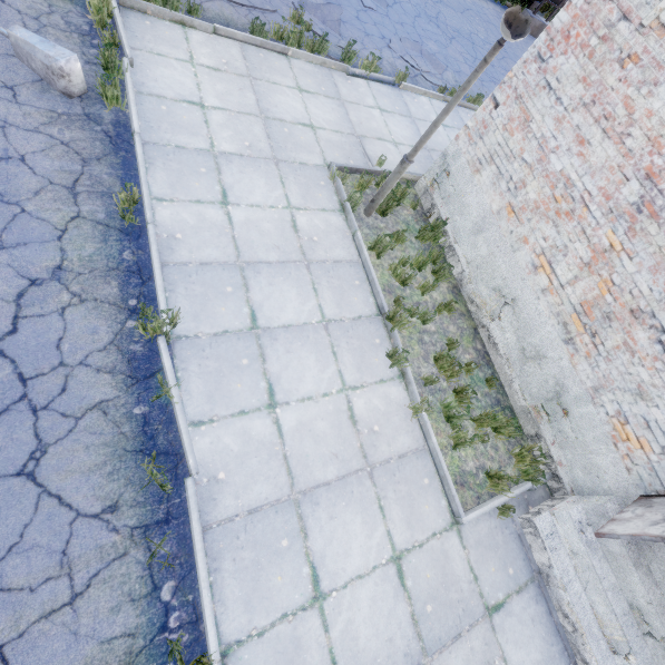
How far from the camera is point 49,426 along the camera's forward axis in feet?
10.9

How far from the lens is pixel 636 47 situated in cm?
402

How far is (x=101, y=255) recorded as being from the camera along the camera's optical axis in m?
4.12

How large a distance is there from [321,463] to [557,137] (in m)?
5.40

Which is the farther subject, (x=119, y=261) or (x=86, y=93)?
(x=86, y=93)

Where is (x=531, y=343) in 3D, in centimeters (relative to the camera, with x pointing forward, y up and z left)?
(556, -17, -312)

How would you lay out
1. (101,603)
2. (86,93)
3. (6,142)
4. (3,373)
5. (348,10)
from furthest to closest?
(348,10), (86,93), (6,142), (3,373), (101,603)

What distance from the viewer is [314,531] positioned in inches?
155

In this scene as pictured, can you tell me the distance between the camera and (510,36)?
3.42 metres

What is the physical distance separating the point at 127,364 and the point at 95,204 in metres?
2.10

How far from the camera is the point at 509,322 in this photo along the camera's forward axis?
584 centimetres

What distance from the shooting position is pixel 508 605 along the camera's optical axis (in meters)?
4.55

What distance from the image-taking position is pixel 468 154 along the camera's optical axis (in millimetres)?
6116

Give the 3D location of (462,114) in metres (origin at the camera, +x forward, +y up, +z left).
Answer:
(9.69, 6.06, -3.62)

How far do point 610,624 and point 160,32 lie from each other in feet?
35.9

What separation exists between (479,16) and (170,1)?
13836 mm

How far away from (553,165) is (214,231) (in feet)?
15.9

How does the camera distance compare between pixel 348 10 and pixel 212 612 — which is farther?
pixel 348 10

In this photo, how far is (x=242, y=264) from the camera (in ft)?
15.9

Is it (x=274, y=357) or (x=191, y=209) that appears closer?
(x=274, y=357)

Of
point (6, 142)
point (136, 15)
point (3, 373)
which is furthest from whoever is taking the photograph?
point (136, 15)

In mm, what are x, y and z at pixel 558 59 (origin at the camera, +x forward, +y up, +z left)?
(4726, 3717, -3080)

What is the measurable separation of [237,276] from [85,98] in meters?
3.27
